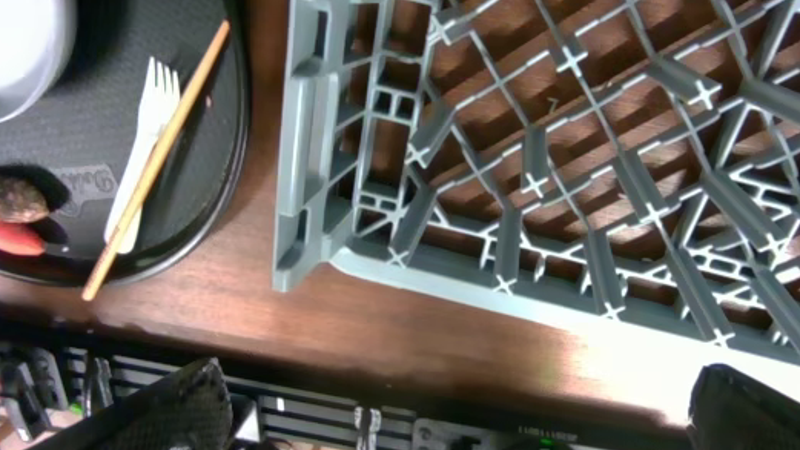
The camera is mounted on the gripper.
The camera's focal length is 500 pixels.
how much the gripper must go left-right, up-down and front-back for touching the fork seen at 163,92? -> 19.4 centimeters to the left, 0.4 centimeters up and 24.9 centimeters forward
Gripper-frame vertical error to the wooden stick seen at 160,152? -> 3.2 centimeters down
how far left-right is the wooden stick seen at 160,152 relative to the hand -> 19.8 centimeters to the left
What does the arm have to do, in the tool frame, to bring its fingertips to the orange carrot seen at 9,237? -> 33.3 centimeters to the left, 10.1 centimeters down and 24.6 centimeters forward
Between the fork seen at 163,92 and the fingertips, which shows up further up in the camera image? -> the fork seen at 163,92
